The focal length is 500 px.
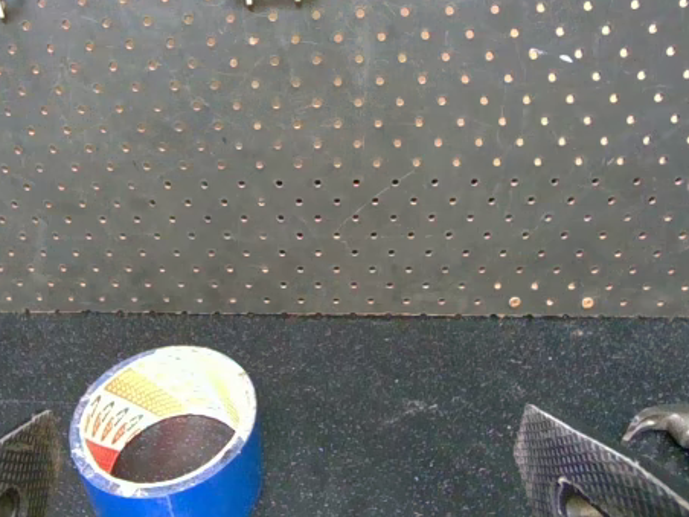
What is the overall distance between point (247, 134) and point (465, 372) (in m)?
0.208

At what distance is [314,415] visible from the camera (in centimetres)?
29.6

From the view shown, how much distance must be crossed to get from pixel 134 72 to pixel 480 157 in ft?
0.741

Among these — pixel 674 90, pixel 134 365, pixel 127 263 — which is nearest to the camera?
pixel 134 365

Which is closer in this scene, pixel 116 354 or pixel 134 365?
pixel 134 365

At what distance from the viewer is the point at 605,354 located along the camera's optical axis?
35.0 cm

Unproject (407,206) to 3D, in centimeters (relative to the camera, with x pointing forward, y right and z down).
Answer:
(34.3, 4.1, -3.5)

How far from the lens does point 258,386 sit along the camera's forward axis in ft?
1.029

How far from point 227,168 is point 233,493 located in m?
0.200

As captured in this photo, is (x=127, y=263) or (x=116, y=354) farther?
(x=127, y=263)

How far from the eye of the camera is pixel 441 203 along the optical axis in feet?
1.124

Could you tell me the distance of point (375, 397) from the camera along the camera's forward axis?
12.20 inches

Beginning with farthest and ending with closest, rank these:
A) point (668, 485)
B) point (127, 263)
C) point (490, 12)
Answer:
point (127, 263) > point (490, 12) > point (668, 485)

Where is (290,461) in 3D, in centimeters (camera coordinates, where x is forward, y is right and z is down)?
(26.7, -3.0, 11.0)

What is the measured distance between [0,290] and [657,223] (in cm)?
47.8

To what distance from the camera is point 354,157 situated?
0.328 m

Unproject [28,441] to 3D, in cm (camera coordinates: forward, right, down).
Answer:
(8.0, -5.5, 3.2)

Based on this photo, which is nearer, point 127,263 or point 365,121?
point 365,121

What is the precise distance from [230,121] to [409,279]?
0.165 meters

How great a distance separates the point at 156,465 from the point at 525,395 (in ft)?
0.723

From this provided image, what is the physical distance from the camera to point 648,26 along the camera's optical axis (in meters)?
0.302

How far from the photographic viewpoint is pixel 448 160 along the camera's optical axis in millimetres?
330

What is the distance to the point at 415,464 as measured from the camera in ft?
0.887
